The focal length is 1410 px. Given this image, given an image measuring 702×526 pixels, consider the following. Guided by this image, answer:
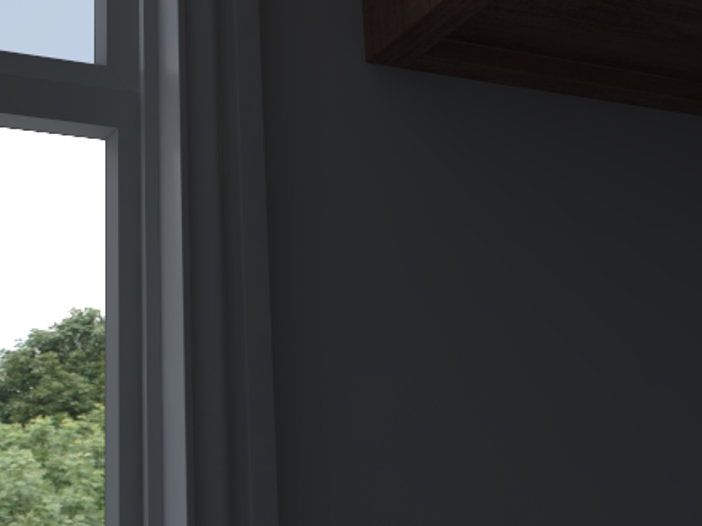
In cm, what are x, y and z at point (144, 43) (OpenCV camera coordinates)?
(-17, -18, 115)

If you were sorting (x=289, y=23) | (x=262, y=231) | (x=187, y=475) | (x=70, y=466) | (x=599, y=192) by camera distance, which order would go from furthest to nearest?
(x=70, y=466)
(x=599, y=192)
(x=289, y=23)
(x=262, y=231)
(x=187, y=475)

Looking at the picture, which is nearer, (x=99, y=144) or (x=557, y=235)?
(x=557, y=235)

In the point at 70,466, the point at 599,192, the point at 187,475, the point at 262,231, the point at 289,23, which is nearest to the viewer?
the point at 187,475

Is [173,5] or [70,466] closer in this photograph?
[173,5]

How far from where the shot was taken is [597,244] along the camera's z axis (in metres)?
1.29

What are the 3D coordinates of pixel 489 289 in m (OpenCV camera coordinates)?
(0.12, 0.02, 1.22)

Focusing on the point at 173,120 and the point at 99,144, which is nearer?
the point at 173,120

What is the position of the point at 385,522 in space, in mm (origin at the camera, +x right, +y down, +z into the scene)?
(26, 200, 1113)

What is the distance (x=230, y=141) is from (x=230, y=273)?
11cm

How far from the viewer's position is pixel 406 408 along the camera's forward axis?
1.15 metres

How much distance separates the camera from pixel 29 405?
13537 millimetres

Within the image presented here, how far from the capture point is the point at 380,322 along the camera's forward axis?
116cm

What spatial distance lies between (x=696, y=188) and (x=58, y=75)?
0.61 meters

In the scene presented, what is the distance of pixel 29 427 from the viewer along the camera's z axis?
13456 mm

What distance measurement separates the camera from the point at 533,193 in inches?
50.0

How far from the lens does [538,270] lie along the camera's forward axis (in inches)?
49.2

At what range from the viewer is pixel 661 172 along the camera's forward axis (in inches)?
53.2

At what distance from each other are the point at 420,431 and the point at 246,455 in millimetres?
166

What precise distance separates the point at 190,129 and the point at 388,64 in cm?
21

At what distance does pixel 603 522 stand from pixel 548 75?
0.39 meters

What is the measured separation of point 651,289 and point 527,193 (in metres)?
0.15

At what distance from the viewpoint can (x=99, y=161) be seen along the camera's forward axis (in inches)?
575
